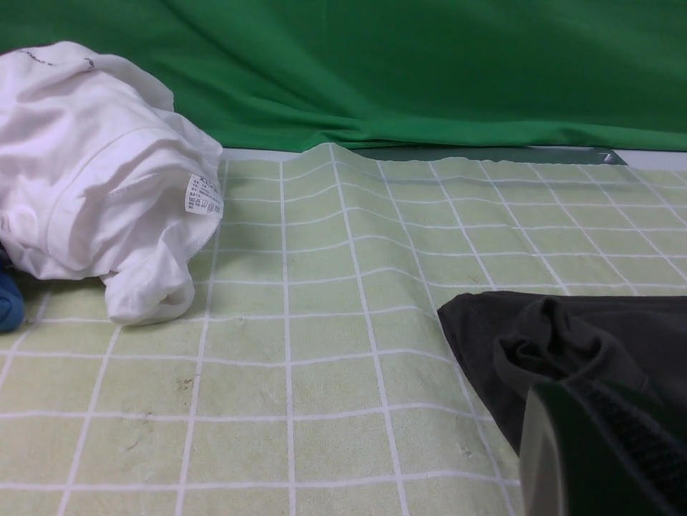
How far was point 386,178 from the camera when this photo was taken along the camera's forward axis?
565mm

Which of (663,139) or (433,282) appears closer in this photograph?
(433,282)

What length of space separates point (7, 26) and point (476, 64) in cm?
43.4

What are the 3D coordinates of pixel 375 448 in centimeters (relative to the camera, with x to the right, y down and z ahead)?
(1.5, 9.0, 30.5)

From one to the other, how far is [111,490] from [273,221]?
0.827 ft

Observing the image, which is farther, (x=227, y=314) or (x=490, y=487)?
(x=227, y=314)

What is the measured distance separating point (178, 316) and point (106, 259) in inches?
2.08

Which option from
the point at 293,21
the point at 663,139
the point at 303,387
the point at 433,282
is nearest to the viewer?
the point at 303,387

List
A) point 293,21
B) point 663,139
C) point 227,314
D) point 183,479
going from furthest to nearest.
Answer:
point 663,139 > point 293,21 > point 227,314 > point 183,479

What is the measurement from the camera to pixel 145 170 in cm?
38.0

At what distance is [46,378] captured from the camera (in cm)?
32.5

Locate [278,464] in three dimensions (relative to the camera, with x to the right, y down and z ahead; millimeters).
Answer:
(-30, 94, 294)

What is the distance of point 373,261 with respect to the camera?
17.15 inches

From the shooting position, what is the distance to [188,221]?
0.402m

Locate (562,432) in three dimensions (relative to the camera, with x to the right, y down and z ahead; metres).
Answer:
(0.033, 0.026, 0.097)

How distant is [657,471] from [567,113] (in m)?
0.628

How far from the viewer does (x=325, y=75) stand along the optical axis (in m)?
0.621

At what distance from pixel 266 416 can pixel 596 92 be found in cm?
50.7

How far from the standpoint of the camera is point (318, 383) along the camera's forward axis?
0.340m

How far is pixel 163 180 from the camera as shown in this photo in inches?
15.24

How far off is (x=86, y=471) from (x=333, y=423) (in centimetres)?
11.4

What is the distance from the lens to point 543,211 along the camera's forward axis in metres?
0.537

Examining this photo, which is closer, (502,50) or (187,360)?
(187,360)
